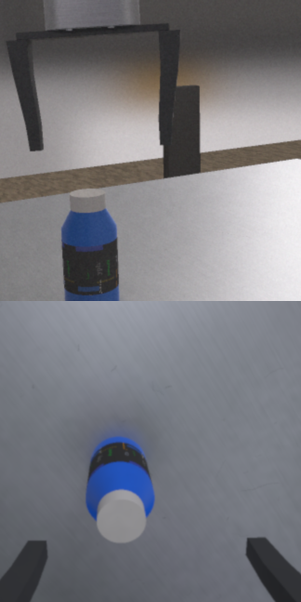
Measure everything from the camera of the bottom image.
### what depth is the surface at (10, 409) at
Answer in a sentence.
The camera is separated from the surface at (10, 409) by 28.8 cm.

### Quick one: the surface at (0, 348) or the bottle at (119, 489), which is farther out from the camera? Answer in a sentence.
Between the surface at (0, 348) and the bottle at (119, 489), the one that lies farther from the camera is the surface at (0, 348).

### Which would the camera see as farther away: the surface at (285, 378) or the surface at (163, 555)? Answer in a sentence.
Ranking the surface at (285, 378) and the surface at (163, 555) by depth, the farther comes out as the surface at (163, 555).

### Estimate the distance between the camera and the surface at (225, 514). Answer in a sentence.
Measured from the camera, the surface at (225, 514) is 34.1 cm away.

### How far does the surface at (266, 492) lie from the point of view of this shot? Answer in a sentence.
The distance between the camera and the surface at (266, 492) comes out to 33.8 cm.

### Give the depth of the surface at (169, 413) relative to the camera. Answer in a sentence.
The distance between the camera and the surface at (169, 413) comes out to 30.3 cm.

